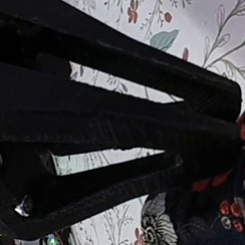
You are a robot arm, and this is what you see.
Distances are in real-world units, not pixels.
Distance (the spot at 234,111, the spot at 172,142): 2.4 centimeters.
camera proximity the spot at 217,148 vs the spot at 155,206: The spot at 217,148.
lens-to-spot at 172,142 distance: 7.9 centimeters.
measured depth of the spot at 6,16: 9.1 centimeters.
